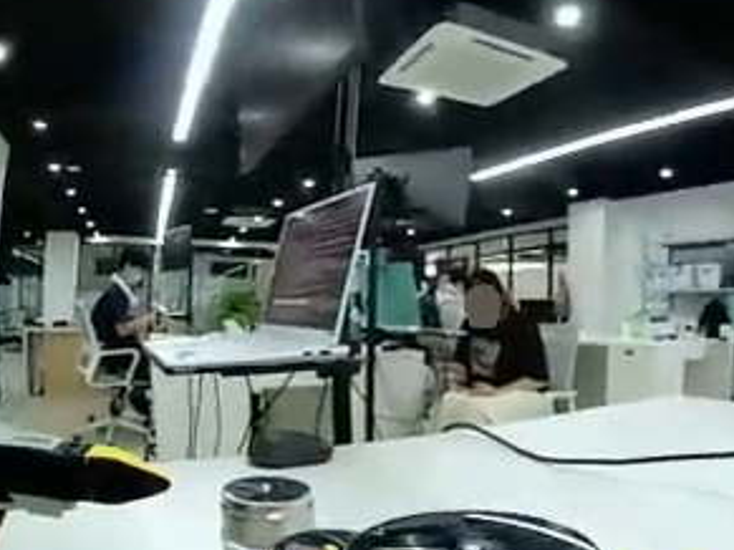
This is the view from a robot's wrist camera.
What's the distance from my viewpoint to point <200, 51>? About 308 centimeters
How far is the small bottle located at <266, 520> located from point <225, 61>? About 414 centimeters
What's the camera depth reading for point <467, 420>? About 191 centimeters
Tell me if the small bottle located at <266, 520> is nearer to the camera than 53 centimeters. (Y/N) Y
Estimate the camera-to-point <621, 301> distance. About 510 centimeters
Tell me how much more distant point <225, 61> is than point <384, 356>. About 167 centimeters
